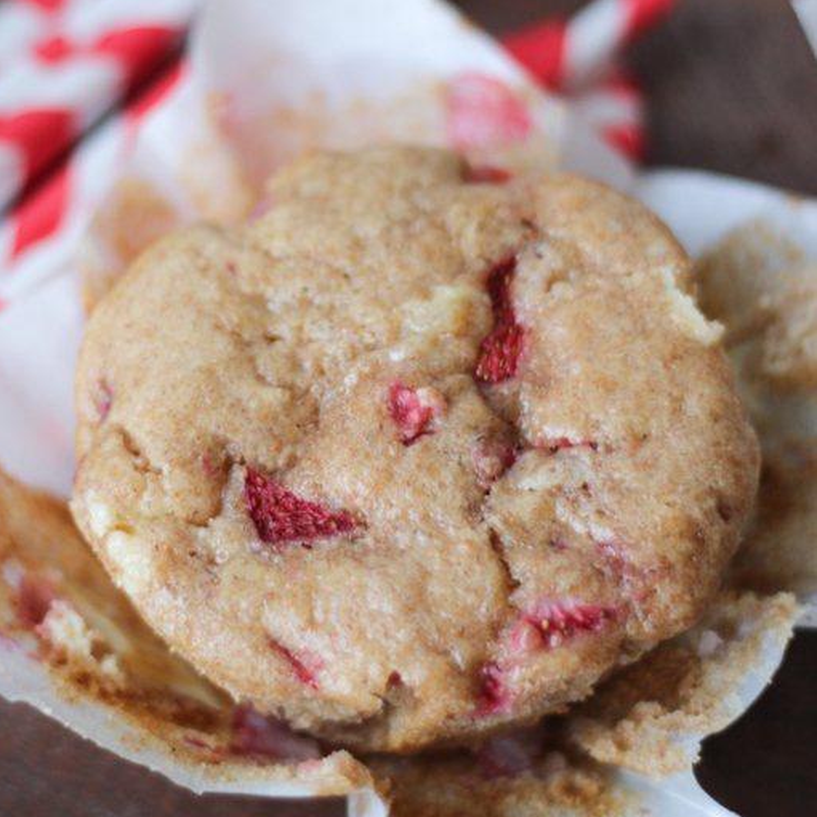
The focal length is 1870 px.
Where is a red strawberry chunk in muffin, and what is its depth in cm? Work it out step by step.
Location: (531, 643)
Edge pixels: (474, 712), (596, 604)
Size in the image = sqrt((596 - 474)^2 + (712 - 604)^2) = 163 px
Physical size ≈ 1.7 cm
Depth = focal length * physical size / size in the image = 1870 * 1.7 / 163 = 19.5 cm
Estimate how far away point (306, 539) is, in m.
0.197
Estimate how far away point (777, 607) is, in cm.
20.6
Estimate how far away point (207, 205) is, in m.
0.246
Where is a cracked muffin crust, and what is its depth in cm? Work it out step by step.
Location: (410, 446)
Edge pixels: (79, 450), (752, 436)
Size in the image = sqrt((752 - 79)^2 + (450 - 436)^2) = 673 px
Physical size ≈ 7.3 cm
Depth = focal length * physical size / size in the image = 1870 * 7.3 / 673 = 20.3 cm
